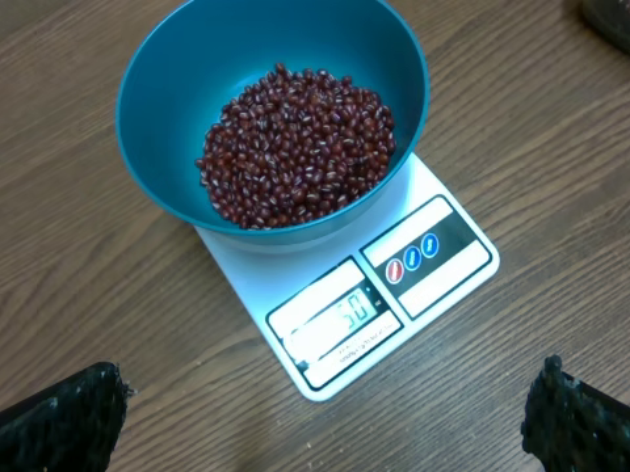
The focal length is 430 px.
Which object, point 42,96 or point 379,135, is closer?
point 379,135

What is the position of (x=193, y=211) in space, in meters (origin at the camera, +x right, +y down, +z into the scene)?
(-0.069, -0.014, 0.247)

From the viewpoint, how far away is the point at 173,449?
0.868ft

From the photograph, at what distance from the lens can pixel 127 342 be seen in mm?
292

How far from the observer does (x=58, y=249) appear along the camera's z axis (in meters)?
0.33

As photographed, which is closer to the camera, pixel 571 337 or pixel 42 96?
pixel 571 337

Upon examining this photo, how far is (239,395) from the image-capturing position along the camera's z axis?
271 mm

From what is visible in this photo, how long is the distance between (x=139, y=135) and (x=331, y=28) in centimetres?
13.7

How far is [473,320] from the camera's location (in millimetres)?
270

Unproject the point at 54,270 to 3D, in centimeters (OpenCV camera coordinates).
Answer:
(-19.1, 2.6, 31.9)

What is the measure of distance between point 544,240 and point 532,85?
0.13 m

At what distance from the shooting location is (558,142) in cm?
30.6

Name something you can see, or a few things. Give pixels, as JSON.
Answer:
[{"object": "display window", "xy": [337, 319]}]

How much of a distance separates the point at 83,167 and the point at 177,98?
12.9 centimetres

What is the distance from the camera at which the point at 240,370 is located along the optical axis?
0.908 ft

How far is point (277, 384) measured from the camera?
0.27 m

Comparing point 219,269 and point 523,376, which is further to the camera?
point 219,269

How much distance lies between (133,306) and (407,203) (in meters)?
0.20
